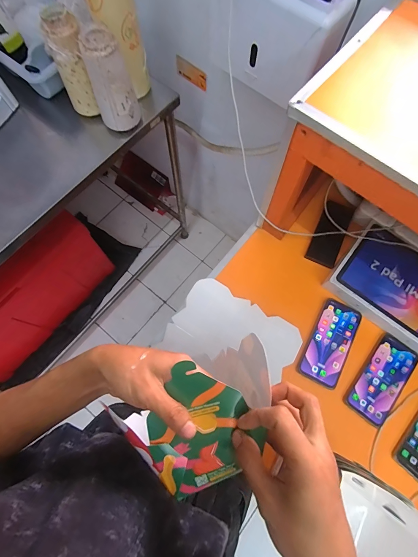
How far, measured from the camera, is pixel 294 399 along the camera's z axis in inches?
10.03

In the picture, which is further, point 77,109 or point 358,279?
point 77,109

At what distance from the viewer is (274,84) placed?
0.601m

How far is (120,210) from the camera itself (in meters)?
1.747

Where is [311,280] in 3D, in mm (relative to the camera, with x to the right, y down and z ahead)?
(226, 4, 622)

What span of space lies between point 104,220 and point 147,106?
39.95 inches

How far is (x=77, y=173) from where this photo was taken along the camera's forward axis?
82.4 cm

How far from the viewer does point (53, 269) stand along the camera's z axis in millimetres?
1119

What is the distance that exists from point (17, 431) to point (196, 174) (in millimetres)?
1281

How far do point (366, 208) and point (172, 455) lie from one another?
0.624 metres

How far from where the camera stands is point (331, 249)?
635 mm

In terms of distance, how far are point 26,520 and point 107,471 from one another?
7.6 centimetres

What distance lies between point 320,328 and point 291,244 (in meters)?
0.195

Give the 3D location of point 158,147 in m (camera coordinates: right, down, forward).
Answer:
(-0.266, -0.686, 1.483)

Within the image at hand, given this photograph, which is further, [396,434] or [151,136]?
[151,136]

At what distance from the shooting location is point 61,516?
8.74 inches

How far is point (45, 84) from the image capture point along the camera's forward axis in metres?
0.726

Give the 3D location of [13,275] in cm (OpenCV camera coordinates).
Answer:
(-68.8, -1.0, 99.5)

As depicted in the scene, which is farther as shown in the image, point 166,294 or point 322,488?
point 166,294

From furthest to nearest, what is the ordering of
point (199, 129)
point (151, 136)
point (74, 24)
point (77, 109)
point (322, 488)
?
point (151, 136) > point (199, 129) > point (77, 109) > point (74, 24) > point (322, 488)

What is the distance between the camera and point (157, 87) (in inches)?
40.06

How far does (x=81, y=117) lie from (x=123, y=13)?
27.6 cm

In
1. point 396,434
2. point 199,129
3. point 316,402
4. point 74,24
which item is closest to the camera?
point 316,402
